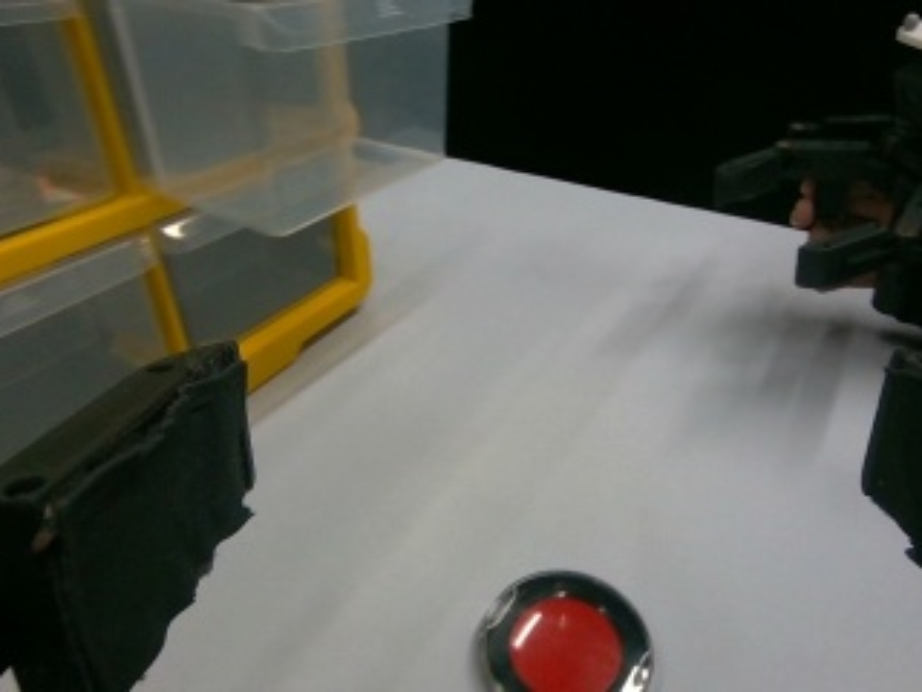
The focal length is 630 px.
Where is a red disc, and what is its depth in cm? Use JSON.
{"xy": [563, 641], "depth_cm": 22.2}
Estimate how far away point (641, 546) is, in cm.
26.9
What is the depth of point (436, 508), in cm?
28.2
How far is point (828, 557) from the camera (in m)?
0.27
